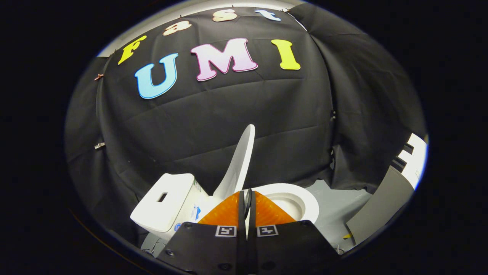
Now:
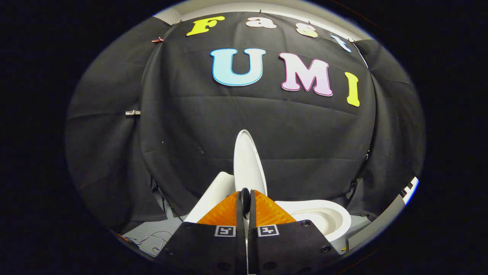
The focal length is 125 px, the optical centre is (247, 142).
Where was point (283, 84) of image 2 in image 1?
[198, 77]
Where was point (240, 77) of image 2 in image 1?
[160, 86]
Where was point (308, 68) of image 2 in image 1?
[222, 51]
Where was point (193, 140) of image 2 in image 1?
[146, 153]
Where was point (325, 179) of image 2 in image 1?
[287, 156]
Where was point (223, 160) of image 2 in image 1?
[172, 163]
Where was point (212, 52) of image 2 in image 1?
[135, 74]
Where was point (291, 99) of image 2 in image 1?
[211, 87]
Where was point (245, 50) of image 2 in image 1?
[160, 60]
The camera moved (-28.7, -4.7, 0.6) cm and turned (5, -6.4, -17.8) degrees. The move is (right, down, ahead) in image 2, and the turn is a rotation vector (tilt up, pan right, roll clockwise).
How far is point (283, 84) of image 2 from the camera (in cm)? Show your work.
Match in image 1: (198, 77)
Lens distortion: too large to triangulate
Depth ≈ 63.6 cm
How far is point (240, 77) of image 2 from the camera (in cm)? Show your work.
Match in image 1: (160, 86)
Lens distortion: too large to triangulate
Depth ≈ 61.7 cm
